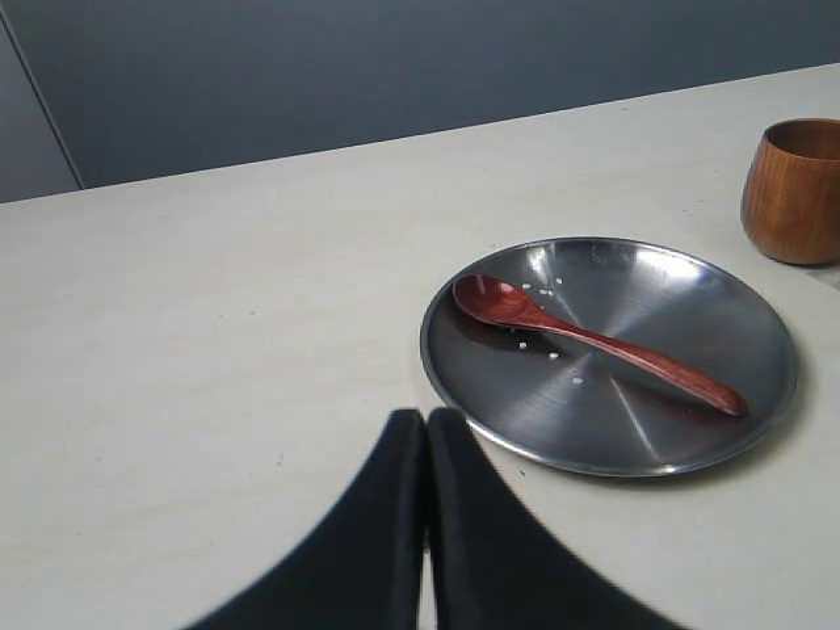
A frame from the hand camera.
Q1. Lateral offset, tool tip to the plate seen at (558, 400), in mm? Reply in plain English.
A1. From here, 73 millimeters right.

Q2. Looking at the image, is the cup situated on the gripper's left or right? Reply in plain English.
A2. Hmm, right.

Q3. if the hand moves 700 millimeters straight ahead, does it still fall short of the cup
A3. no

Q4. How far must the end effector move forward until its tips are level with the plate, in mm? Reply in plain English.
A4. 200 millimeters in the pointing direction.

Q5. Tell me if the dark wooden spoon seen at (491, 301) is further right than the fingers.
A5. yes

Q6. what is distance of the dark wooden spoon to the camera
(in mm) Reply in plain English.
A6. Close to 405 millimeters.

